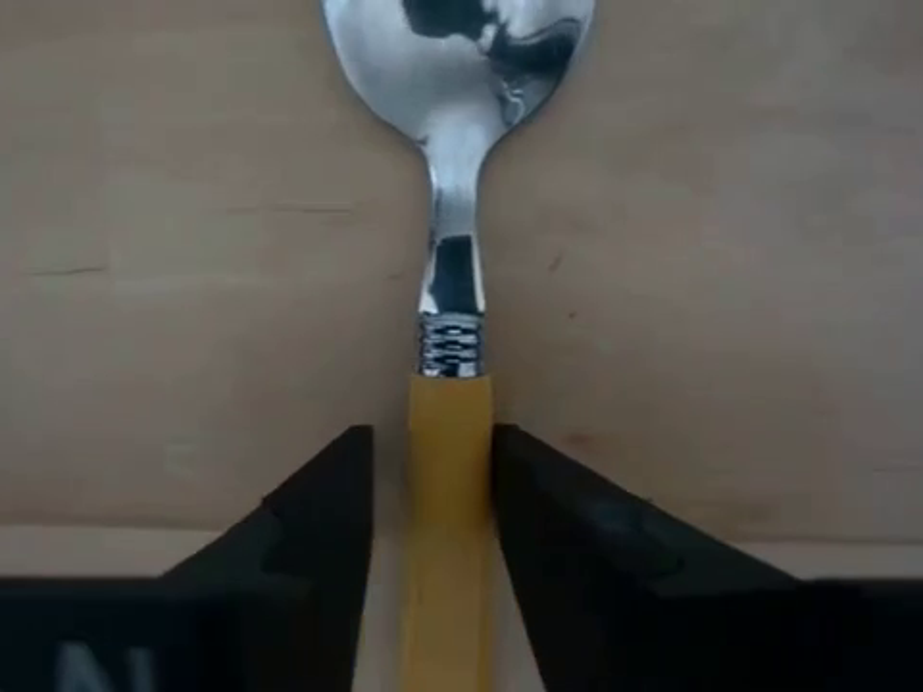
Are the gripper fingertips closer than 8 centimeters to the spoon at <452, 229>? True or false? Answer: true
